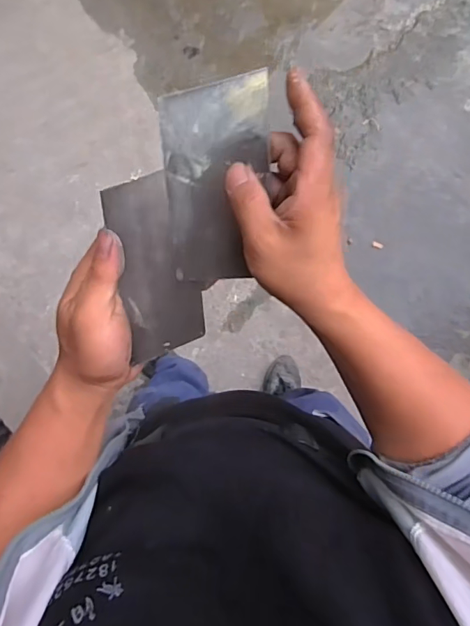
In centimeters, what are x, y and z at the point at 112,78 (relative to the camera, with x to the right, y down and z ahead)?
(-38.6, -74.1, 152.5)

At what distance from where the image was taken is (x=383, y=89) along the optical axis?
56.96 inches

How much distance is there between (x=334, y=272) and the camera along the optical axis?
1.061ft

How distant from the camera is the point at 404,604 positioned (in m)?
0.225

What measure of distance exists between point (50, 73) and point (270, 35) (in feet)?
2.289

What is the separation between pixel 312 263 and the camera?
307 mm

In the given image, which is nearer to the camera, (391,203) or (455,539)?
(455,539)

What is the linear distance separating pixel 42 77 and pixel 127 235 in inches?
58.25

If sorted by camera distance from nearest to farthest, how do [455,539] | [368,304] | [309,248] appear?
[455,539] < [309,248] < [368,304]

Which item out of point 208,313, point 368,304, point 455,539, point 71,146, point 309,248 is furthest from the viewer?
point 71,146

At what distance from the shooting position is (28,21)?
1.527 meters

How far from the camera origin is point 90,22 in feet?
5.013

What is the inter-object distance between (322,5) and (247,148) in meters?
1.449

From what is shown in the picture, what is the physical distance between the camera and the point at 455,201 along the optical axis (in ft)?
4.733

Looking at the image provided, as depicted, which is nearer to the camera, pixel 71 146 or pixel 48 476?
pixel 48 476

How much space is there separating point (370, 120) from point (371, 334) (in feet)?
4.270

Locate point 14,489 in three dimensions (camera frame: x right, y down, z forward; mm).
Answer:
(-152, 121, 332)

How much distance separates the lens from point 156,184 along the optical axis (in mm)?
338

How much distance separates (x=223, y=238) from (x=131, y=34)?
57.59 inches

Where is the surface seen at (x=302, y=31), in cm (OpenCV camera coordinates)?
(20.6, -85.5, 146.3)

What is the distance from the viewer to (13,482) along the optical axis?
333 millimetres

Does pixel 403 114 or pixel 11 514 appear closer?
pixel 11 514

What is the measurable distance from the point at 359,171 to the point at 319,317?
4.073ft
